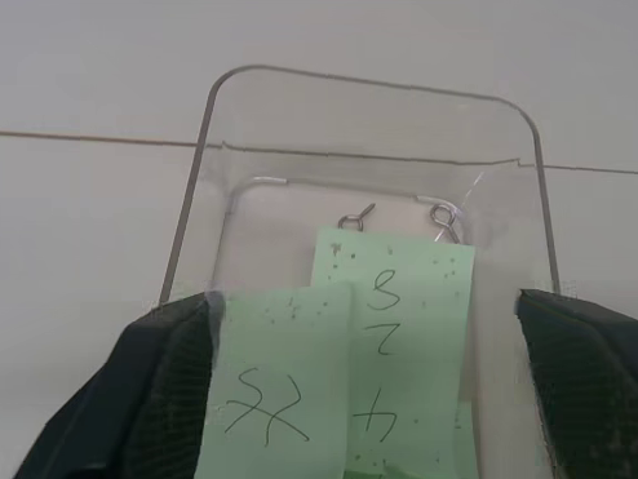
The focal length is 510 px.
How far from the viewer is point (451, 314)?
0.185 meters

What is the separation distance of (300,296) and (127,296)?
6.7 centimetres

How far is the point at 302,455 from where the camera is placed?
156 mm

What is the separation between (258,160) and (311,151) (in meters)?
0.024

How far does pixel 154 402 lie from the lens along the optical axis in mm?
66

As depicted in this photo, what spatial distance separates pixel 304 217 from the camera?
0.218 meters

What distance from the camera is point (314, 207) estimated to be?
221mm

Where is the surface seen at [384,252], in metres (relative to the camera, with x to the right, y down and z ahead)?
(0.025, 0.005, 0.194)

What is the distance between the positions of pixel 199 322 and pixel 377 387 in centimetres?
10.4

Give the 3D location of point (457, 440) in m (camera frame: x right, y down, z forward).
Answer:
(0.049, 0.071, 0.175)

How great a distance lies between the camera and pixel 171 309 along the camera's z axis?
0.285ft

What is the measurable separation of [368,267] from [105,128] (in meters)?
0.128

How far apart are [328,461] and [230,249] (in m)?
0.092

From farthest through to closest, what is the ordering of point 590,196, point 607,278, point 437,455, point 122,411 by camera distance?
point 590,196
point 607,278
point 437,455
point 122,411

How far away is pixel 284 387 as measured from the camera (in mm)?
165

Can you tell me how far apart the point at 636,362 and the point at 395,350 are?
11.8 centimetres

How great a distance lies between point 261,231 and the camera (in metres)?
0.213

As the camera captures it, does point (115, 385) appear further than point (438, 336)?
No

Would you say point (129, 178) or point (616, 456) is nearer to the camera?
point (616, 456)

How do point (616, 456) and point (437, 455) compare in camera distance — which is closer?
point (616, 456)

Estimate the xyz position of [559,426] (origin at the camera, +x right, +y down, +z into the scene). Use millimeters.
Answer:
(39, 30, 79)

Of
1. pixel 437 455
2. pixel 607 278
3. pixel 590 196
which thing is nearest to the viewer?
pixel 437 455

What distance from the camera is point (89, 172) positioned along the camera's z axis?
0.716 feet
